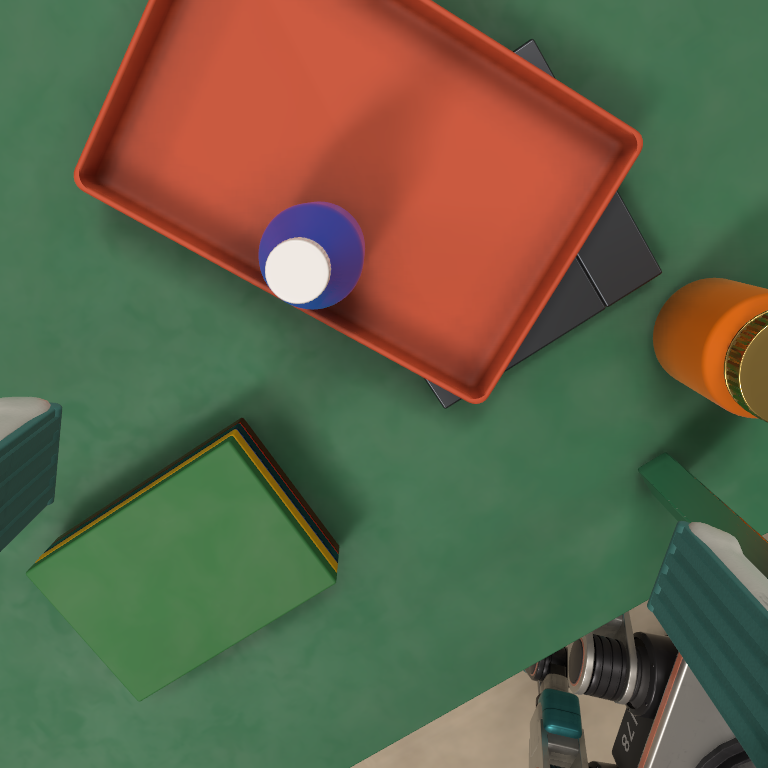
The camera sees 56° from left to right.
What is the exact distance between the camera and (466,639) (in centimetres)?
59.2

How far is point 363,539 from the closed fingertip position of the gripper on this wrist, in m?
0.409

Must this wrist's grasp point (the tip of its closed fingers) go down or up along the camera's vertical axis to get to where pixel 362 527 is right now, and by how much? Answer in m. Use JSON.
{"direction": "down", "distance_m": 0.083}

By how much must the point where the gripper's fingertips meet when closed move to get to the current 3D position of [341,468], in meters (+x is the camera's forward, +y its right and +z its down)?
(0.382, -0.029, 0.035)

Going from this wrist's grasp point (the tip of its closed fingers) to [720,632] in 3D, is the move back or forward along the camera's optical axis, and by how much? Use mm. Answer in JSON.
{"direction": "back", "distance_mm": 23}

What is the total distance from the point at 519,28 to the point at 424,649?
0.473 m

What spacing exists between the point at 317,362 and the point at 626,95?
28.2 centimetres

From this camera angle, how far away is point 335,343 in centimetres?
52.7

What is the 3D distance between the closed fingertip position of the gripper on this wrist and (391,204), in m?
0.345

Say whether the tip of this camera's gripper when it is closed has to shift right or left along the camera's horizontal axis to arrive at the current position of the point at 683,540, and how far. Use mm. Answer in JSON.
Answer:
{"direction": "right", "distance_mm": 73}

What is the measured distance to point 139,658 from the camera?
0.528 m

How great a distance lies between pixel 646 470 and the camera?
54.4 cm

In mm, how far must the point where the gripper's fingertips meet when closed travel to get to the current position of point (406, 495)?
393

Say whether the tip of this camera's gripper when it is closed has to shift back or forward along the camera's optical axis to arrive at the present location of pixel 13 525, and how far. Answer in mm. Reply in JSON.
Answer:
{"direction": "back", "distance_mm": 24}

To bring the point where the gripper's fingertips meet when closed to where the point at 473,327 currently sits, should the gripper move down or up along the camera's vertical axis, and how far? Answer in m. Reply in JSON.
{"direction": "up", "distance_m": 0.069}

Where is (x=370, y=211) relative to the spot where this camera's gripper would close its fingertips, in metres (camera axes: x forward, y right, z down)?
(0.312, -0.006, -0.145)

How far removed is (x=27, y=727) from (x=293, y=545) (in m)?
0.312

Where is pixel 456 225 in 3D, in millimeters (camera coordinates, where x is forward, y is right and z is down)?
(485, 49, -107)

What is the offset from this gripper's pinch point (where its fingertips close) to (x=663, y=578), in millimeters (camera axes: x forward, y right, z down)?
(2, 70, 17)

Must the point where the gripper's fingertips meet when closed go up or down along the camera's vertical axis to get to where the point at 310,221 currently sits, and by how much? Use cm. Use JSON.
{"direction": "up", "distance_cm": 11.5}
